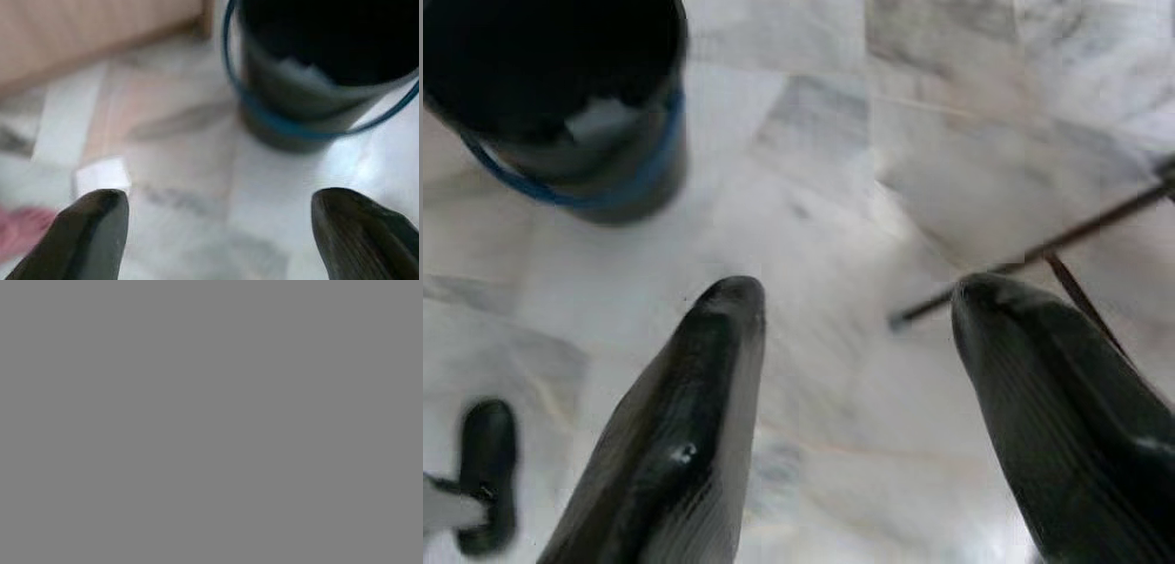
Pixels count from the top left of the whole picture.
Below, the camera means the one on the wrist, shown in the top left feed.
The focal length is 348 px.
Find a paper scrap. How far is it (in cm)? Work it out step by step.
Position in the image: (102, 176)
Opposite edges: (74, 178), (129, 175)
Size in the image = sqrt((129 - 74)^2 + (178 - 175)^2) = 55 px
Physical size ≈ 11.2 cm
Distance from the camera = focal length * physical size / size in the image = 348 * 11.2 / 55 = 70.9 cm
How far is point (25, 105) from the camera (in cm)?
78.4
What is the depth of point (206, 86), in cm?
79.9
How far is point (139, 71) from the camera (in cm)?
81.0
